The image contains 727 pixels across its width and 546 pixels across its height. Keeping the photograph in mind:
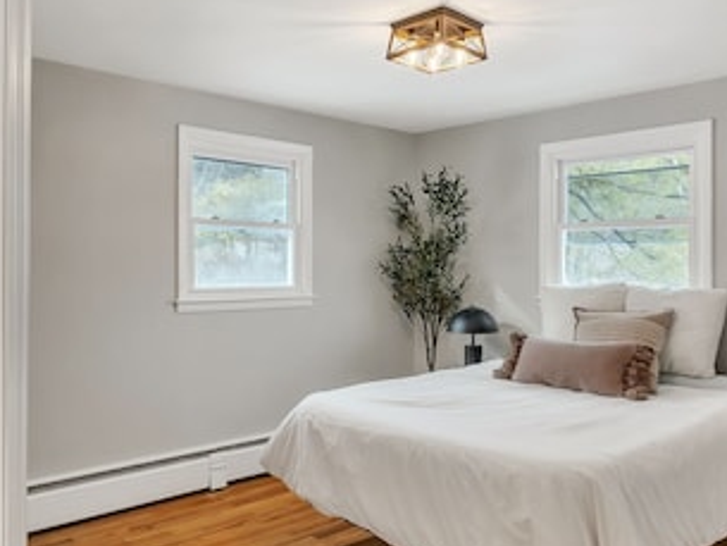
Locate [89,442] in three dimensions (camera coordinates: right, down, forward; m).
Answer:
(-1.45, 0.89, 3.48)

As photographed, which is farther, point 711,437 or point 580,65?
point 580,65

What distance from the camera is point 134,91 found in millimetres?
3653

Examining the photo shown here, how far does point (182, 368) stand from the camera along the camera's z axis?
12.7 ft

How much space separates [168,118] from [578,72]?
223cm

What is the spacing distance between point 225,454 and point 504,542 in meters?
2.17

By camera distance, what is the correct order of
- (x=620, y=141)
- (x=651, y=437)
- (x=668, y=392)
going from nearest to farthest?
(x=651, y=437) < (x=668, y=392) < (x=620, y=141)

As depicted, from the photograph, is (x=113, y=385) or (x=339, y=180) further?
(x=339, y=180)

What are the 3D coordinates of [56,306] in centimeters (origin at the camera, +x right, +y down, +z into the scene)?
(-157, 17, 335)

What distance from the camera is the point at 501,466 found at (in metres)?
2.34

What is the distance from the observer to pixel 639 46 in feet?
10.6

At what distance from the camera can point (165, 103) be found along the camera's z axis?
12.4 feet

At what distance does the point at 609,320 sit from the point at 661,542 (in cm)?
152

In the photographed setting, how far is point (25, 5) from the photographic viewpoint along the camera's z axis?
1.47 m

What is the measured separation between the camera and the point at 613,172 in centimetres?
423

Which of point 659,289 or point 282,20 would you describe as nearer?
point 282,20

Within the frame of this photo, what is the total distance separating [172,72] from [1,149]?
227cm

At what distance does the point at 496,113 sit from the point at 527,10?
1.81 metres

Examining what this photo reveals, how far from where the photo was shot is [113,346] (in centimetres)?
359

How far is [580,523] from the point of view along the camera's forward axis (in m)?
2.13

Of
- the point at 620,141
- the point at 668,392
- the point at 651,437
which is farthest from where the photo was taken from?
the point at 620,141

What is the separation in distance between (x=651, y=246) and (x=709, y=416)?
1.45m

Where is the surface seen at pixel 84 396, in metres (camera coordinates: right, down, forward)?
(-1.47, 0.65, 3.47)
